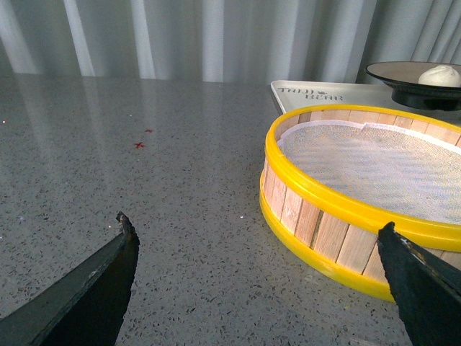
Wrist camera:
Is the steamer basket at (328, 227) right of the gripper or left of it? Relative to the end effector, the steamer basket falls on the right.
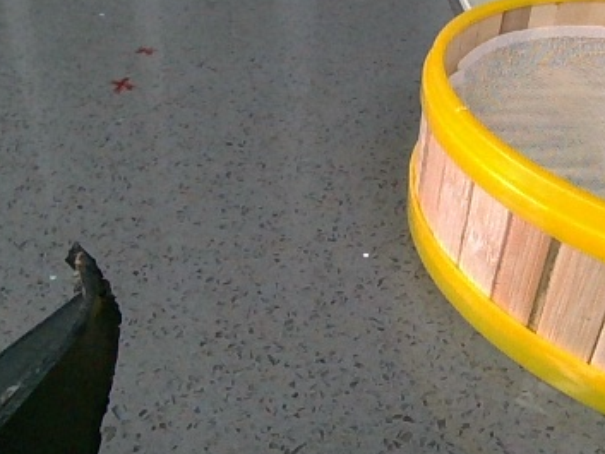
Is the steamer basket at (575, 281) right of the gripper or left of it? Relative to the end effector, the steamer basket falls on the right.
